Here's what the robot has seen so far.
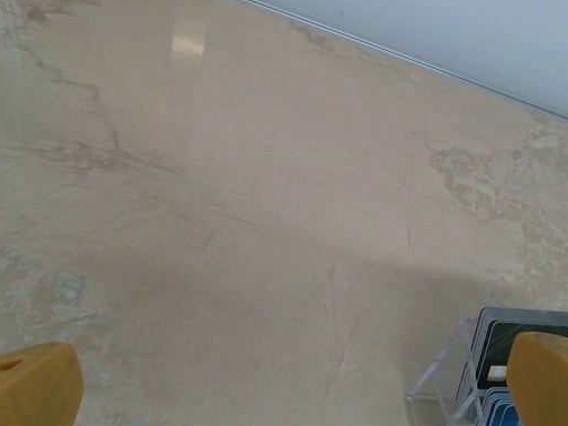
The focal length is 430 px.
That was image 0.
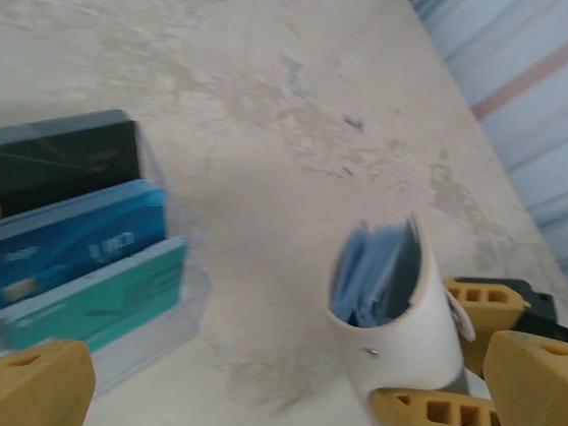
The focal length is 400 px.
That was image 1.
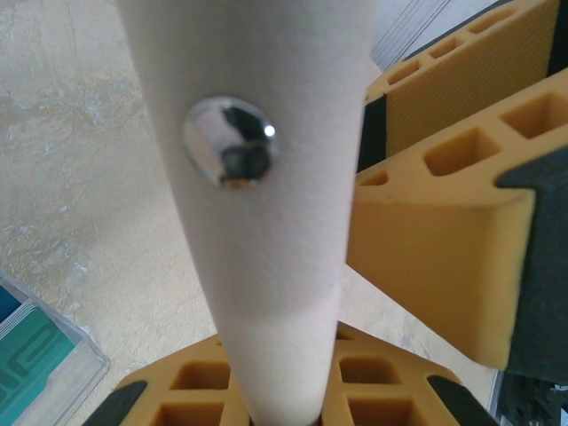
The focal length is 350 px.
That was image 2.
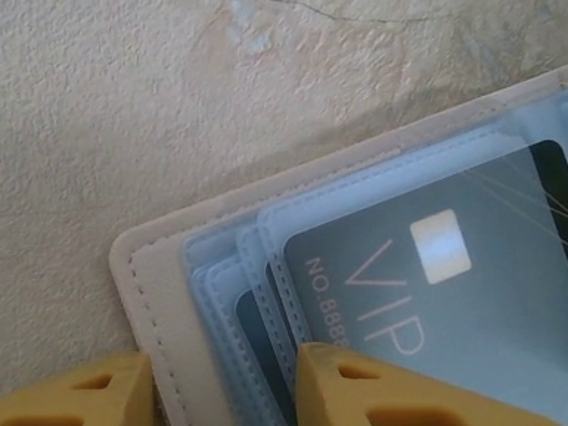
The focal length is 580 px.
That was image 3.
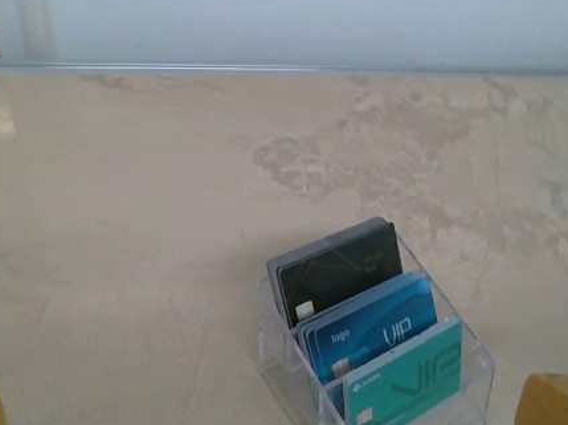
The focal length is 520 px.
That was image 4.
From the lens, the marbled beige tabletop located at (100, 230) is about 37.9 cm away.
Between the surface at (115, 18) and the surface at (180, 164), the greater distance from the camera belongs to the surface at (115, 18).
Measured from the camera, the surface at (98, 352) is 31.0 cm away.
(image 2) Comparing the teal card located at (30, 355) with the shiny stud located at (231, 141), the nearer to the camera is the shiny stud.
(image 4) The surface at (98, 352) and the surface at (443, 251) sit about 27.0 cm from each other.
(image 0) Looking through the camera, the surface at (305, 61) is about 42.4 cm away.
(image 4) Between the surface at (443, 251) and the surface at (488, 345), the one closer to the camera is the surface at (488, 345).
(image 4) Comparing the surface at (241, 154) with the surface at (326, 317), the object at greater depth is the surface at (241, 154).
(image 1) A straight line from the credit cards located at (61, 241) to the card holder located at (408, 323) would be 15.1 cm long.
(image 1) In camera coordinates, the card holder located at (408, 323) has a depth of 14.1 cm.
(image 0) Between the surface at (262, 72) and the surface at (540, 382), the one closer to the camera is the surface at (540, 382).
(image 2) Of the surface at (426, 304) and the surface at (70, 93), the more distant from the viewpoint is the surface at (70, 93).
